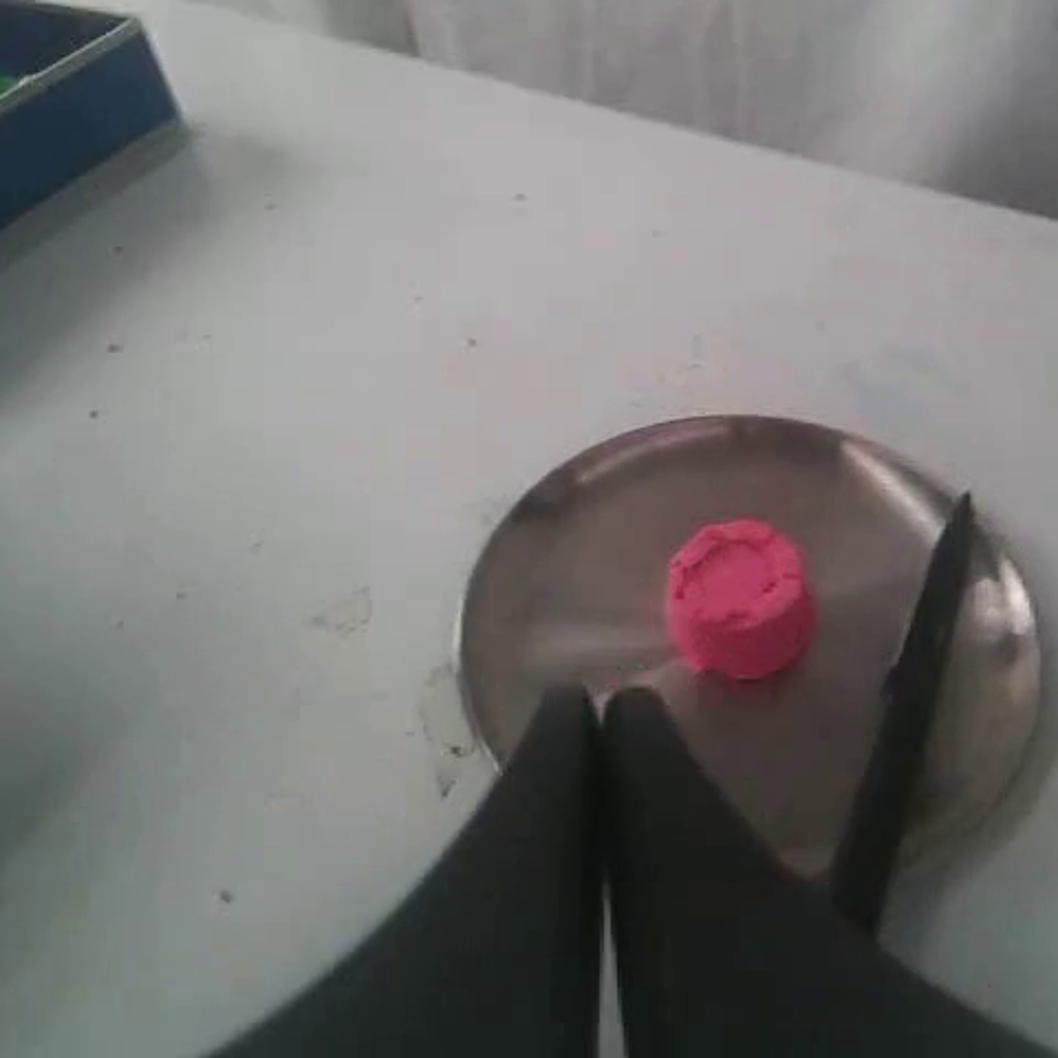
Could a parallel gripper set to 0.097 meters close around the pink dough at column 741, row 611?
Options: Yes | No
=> Yes
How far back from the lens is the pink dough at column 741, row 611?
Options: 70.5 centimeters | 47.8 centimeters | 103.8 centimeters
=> 47.8 centimeters
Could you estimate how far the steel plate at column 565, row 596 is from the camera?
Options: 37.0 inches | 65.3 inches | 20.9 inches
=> 20.9 inches
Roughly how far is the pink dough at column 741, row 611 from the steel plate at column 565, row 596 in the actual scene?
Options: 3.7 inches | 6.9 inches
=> 3.7 inches
